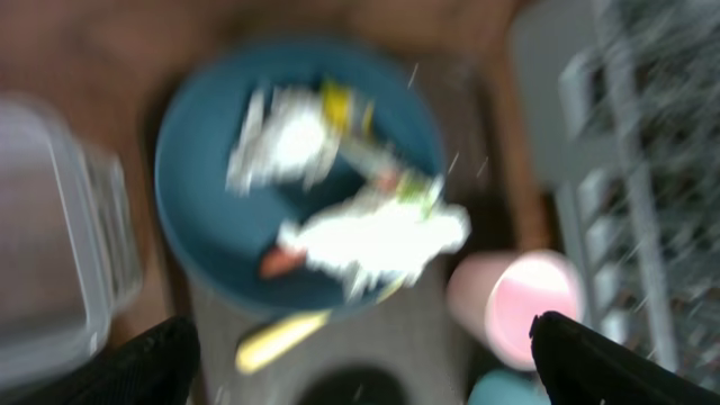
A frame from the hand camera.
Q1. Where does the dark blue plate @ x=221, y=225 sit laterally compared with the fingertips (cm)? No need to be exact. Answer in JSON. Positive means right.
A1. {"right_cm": -11}

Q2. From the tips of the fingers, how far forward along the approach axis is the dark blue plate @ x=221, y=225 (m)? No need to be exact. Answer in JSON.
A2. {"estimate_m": 0.18}

